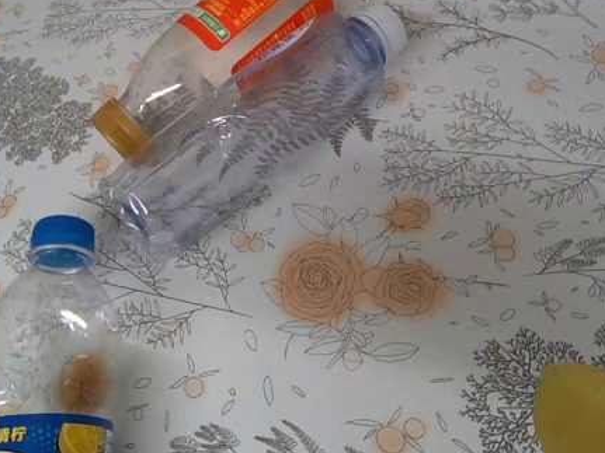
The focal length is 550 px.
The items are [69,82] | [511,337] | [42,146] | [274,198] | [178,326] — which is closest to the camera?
[511,337]

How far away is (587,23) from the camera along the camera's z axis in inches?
12.77

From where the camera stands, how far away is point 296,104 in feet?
0.98

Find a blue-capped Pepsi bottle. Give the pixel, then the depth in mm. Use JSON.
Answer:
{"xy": [42, 396], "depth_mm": 208}

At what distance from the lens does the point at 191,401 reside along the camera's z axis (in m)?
0.25

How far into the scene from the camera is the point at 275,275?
0.28 metres

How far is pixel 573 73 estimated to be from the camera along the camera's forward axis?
1.015 feet

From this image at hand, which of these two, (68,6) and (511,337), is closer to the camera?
(511,337)

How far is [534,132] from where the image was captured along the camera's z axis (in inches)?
11.64

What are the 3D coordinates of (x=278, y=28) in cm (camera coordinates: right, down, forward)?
(-1.3, -10.8, 29.3)

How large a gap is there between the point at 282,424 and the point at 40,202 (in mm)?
193

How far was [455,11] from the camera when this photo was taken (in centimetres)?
34.3

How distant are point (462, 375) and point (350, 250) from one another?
76 mm

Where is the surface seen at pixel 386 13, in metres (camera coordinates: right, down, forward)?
(0.045, -0.114, 0.290)

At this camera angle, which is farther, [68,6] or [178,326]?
[68,6]

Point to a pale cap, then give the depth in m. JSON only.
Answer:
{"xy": [388, 28], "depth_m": 0.290}

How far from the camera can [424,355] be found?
0.25 m

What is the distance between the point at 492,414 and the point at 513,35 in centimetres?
21.6

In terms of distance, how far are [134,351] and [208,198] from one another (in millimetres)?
88
